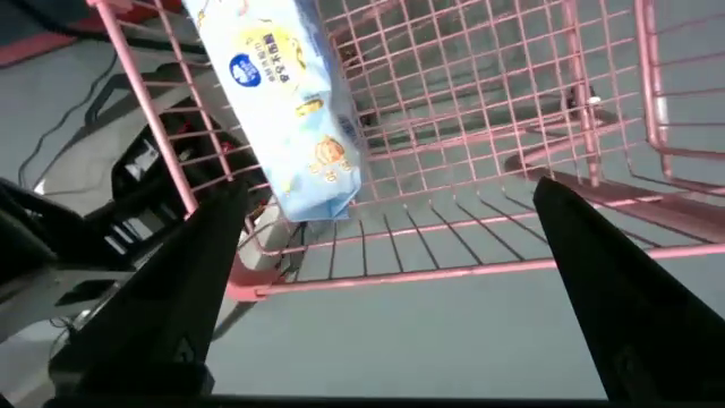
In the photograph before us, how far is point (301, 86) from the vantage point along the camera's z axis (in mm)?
277

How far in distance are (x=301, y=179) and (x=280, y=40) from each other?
0.10m

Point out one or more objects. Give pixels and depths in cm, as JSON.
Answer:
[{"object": "pack", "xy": [288, 102], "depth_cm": 27.8}]

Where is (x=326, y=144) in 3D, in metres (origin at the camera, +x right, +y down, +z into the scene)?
(-0.020, -0.043, 0.277)

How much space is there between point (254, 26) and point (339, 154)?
11.0cm

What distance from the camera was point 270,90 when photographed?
0.28 metres

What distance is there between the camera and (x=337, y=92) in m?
0.29

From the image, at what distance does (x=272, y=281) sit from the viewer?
305 mm

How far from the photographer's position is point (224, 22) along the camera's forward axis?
0.27m

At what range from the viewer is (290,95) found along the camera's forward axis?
0.913ft

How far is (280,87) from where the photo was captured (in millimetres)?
279

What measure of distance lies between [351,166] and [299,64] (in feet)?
0.27

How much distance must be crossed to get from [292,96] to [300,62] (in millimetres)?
26

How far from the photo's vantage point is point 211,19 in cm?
27.4

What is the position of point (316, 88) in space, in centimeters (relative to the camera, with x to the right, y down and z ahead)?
(-2.7, -8.4, 27.6)
